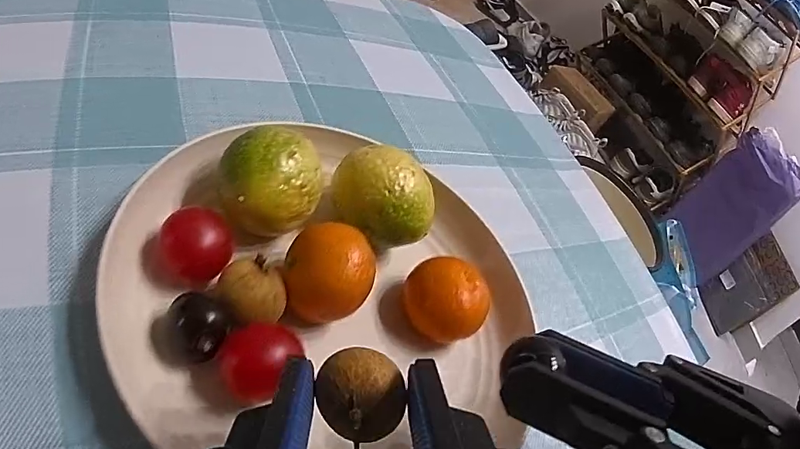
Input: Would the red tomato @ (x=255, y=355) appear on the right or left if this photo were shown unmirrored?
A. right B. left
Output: B.
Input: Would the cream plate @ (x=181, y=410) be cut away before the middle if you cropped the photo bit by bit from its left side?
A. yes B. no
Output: A.
